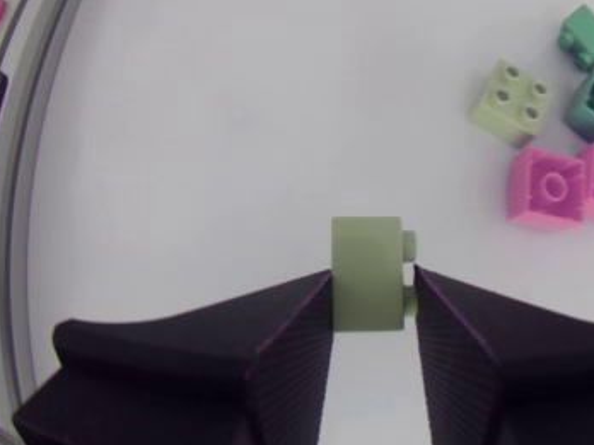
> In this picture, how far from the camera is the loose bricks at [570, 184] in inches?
5.7in.
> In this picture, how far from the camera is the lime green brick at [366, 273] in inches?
3.9in.
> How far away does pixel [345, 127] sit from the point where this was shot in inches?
7.0in.
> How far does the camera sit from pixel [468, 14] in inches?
7.3in.
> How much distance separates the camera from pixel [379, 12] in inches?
7.4in.
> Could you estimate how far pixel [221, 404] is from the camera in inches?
1.8in.
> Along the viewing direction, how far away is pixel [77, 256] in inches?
7.0in.
